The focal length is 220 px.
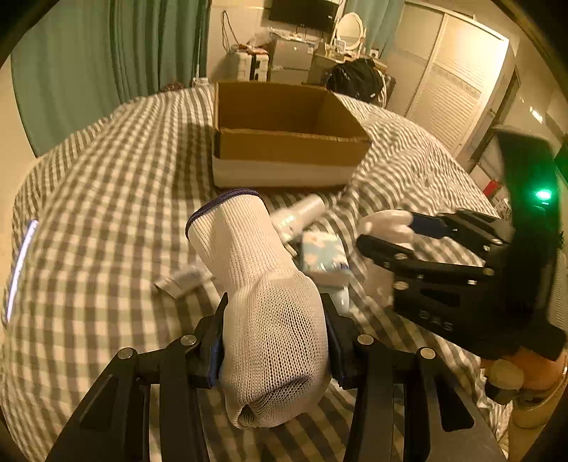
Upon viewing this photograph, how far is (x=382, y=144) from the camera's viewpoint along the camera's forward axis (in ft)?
1.351

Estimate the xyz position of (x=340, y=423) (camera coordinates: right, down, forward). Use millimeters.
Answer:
(51, 143, 123)

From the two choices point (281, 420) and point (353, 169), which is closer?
point (281, 420)

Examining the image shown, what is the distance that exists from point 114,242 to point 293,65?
217.3cm

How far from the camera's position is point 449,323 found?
0.077 meters

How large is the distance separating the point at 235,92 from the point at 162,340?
39.0cm

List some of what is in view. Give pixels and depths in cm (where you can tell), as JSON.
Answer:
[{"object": "floral tissue pack", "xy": [323, 256], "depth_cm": 23.0}, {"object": "wardrobe", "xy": [451, 81]}, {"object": "open cardboard box", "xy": [284, 142], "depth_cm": 24.2}, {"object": "small sachet", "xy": [184, 280], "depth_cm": 17.0}, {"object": "white knit glove", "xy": [263, 290], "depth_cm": 9.3}, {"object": "black bag", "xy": [354, 77], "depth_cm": 110.5}]

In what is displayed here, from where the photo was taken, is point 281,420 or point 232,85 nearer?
point 281,420

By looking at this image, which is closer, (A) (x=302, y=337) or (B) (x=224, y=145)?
(A) (x=302, y=337)

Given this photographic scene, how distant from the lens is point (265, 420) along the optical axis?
0.240 ft

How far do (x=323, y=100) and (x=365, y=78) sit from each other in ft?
4.030

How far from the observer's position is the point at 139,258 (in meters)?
0.170

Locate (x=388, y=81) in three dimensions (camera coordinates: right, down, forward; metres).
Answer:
(1.368, -1.950, 1.823)

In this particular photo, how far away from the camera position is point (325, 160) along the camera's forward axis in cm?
27.9

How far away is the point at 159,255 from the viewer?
7.35 inches

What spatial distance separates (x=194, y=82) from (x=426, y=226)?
1.861 m

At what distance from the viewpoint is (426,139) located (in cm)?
45.5

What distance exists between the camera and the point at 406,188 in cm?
30.7
